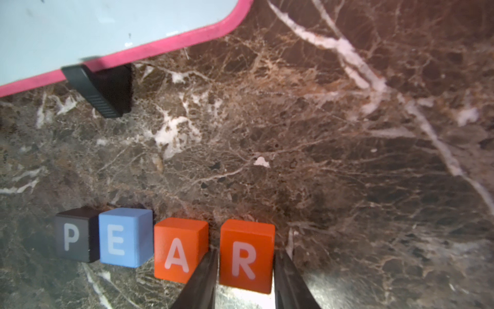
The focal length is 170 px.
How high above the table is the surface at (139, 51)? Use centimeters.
2.1

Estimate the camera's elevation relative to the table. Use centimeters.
10.4

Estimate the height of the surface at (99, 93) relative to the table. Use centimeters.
2.5

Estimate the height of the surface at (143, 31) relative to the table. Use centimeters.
2.7

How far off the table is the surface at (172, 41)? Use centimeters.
2.1

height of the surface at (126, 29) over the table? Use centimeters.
2.9

